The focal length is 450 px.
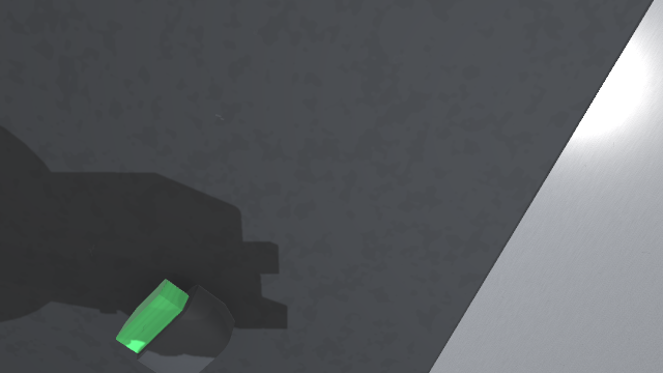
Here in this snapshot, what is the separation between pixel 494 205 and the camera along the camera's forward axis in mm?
134

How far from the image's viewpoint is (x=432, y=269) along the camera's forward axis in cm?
14.3

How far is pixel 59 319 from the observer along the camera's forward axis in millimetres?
150

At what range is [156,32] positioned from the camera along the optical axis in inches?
4.52

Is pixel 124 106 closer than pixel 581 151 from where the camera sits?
Yes

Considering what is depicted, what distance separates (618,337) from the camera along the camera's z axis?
1.229m

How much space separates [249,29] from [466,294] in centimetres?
10.4

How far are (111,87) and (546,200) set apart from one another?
1.106 meters

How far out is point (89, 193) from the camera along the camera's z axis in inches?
5.21

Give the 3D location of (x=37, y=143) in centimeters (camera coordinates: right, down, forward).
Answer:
(-8.2, -1.2, 12.6)

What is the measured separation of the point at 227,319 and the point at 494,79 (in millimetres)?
105

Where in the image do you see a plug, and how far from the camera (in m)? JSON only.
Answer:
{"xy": [178, 330], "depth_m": 0.131}

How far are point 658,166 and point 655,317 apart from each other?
1.453 feet

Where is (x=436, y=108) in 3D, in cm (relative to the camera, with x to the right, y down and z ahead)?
(2.8, -2.1, 12.2)

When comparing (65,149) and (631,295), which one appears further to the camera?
(631,295)

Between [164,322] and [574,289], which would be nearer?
[164,322]

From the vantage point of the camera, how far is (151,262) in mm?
142

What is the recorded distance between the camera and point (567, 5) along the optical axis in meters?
0.112
